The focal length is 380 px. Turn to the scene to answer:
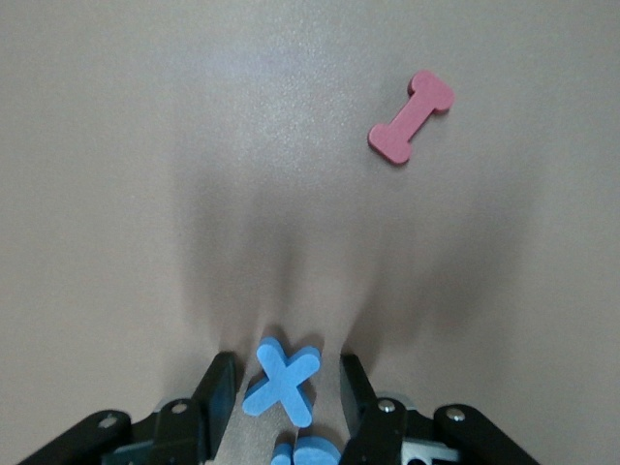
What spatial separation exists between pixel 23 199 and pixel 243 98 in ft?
0.321

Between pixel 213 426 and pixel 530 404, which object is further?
pixel 530 404

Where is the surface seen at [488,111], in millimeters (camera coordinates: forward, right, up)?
(138, 65, 45)

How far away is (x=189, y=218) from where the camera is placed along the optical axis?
14.7 cm

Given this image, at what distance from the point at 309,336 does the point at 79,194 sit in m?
0.108

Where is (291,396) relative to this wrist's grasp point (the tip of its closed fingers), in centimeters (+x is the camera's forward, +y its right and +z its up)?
(-1.6, 0.3, -0.5)

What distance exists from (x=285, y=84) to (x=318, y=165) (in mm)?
32

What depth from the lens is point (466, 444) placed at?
94 mm

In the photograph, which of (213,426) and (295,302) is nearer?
(213,426)

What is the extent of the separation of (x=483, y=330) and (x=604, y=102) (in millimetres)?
96

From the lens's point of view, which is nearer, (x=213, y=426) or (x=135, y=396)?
(x=213, y=426)

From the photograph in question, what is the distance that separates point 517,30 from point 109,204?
167mm

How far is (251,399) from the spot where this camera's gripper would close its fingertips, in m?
0.021

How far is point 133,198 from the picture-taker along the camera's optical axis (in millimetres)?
147

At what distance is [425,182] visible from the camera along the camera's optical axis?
14.2 cm

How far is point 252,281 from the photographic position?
150mm

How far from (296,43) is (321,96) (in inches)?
0.84

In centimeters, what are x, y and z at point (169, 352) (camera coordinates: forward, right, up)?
(15.5, -5.9, -4.9)

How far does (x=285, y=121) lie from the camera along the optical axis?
0.141 metres

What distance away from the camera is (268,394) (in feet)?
0.487

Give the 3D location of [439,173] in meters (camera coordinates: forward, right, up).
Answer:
(0.141, 0.048, 0.023)

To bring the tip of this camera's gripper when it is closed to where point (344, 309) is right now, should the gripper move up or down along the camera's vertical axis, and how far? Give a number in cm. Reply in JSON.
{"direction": "up", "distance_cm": 3.0}

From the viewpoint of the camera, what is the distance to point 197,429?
0.104m

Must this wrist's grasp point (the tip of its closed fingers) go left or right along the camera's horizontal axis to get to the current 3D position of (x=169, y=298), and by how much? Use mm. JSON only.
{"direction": "left", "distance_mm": 47}

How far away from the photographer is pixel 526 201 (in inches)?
5.56
